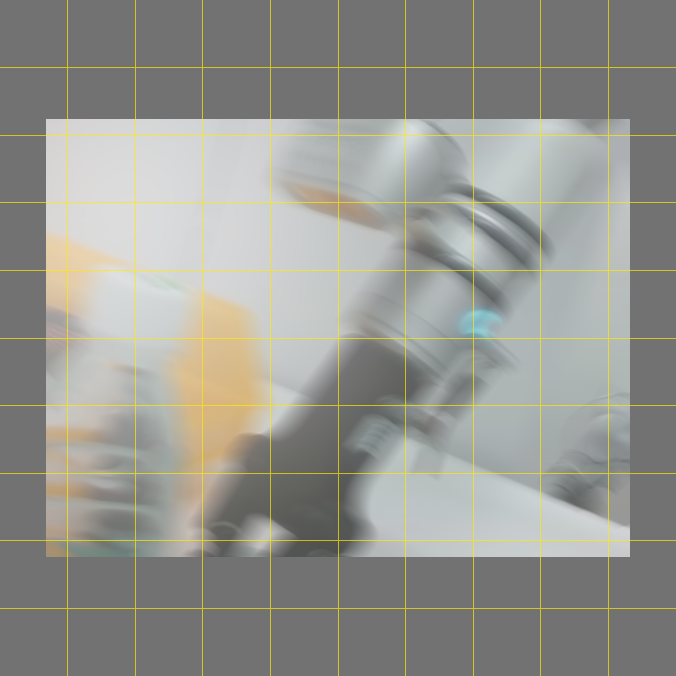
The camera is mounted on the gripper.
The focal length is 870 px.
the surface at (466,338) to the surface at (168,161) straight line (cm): 48.5
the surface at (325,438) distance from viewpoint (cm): 41.3
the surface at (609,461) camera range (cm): 195.2
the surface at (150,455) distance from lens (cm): 25.7
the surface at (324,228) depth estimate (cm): 91.3
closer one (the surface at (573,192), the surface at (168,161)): surface at (573,192)
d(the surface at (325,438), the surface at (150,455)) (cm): 16.4
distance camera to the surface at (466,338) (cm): 43.8
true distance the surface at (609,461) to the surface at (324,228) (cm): 126.0
